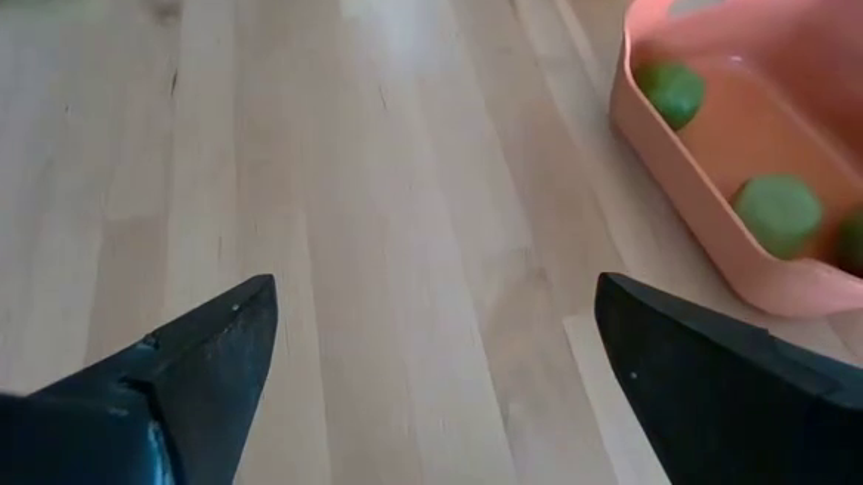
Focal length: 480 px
The gripper should point straight at the orange basket at (769, 42). How far must it move in each in-plane direction? (in cm)
right: 24.8, up: 5.4
How much farther forward along the approach axis is the orange basket at (769, 42) than the fingertips? (in cm) Number only.
25.0
